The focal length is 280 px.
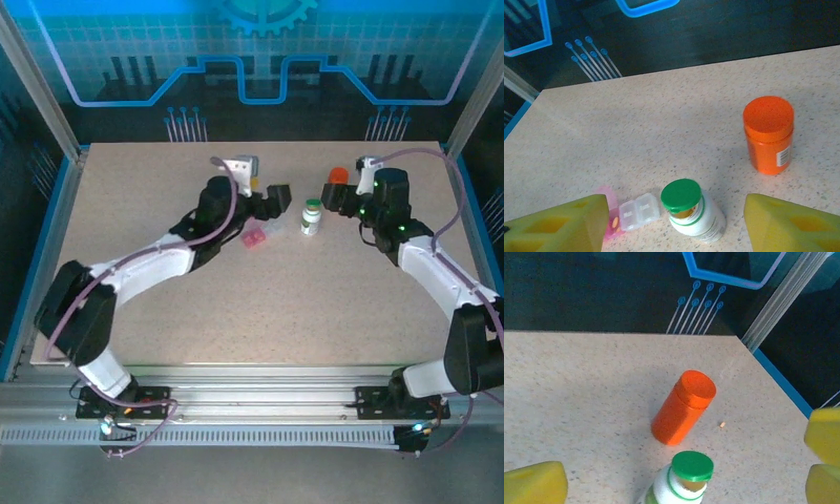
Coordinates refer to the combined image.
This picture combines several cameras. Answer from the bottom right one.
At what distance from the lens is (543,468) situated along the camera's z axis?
82mm

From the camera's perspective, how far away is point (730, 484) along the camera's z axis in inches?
15.67

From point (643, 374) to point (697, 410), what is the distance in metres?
0.17

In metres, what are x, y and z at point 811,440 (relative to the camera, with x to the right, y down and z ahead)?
(0.089, 0.040, 0.173)

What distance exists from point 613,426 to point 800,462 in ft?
1.12

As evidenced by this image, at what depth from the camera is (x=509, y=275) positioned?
38.0 centimetres

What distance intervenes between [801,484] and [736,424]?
144mm

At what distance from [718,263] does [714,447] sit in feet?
1.14

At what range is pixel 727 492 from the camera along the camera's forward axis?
0.39m

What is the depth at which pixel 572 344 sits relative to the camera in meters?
0.47

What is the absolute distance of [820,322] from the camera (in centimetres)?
62.2

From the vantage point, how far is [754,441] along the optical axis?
1.589 feet

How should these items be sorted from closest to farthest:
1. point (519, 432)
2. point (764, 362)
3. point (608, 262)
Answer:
point (519, 432)
point (608, 262)
point (764, 362)

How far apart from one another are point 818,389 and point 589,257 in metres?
0.56

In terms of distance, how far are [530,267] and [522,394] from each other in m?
0.18

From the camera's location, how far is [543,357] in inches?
16.86

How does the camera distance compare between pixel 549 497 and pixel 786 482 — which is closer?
pixel 549 497

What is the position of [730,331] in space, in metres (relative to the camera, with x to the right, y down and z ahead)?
(0.155, -0.121, 0.723)

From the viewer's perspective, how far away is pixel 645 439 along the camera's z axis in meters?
0.40

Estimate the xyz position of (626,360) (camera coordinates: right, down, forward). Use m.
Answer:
(-0.081, -0.032, 0.500)

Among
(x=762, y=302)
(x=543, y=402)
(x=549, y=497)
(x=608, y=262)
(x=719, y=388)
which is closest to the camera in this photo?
(x=549, y=497)

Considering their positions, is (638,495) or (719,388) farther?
(719,388)

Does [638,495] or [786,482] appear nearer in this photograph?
[638,495]
